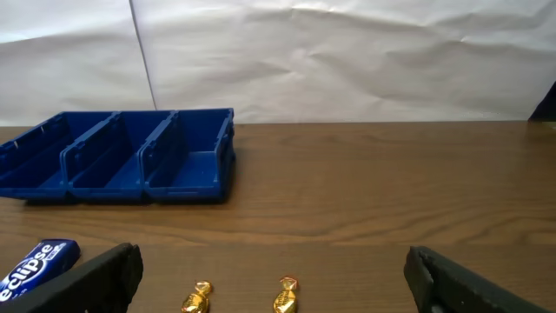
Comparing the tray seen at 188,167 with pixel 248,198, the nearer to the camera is pixel 248,198.
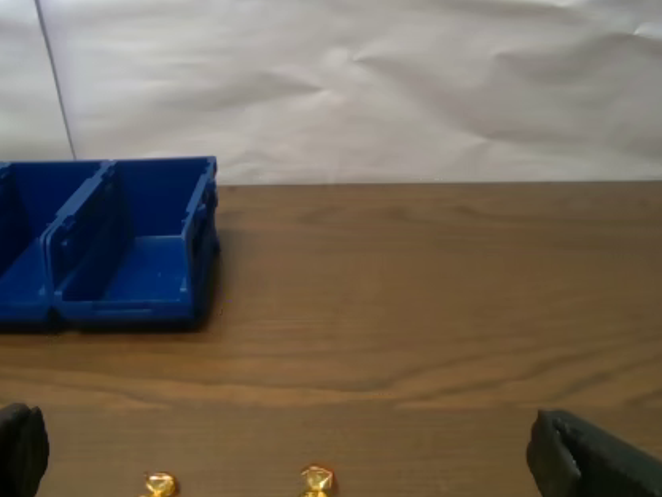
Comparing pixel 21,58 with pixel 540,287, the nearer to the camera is pixel 540,287.
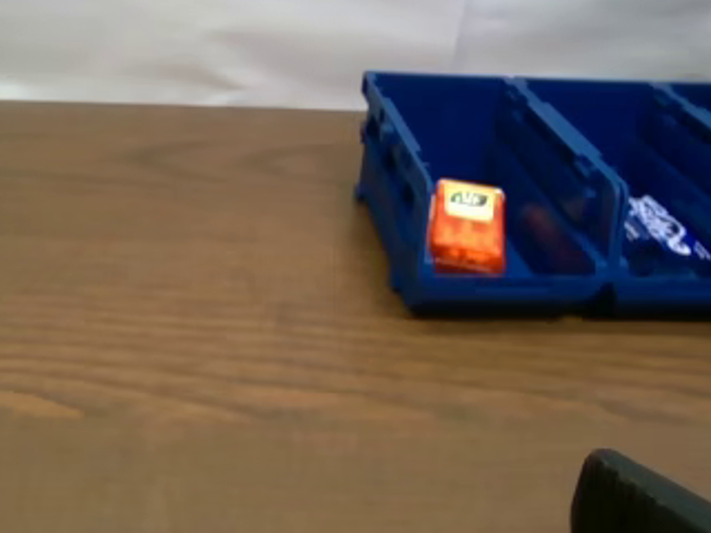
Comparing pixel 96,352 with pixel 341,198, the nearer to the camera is pixel 96,352.
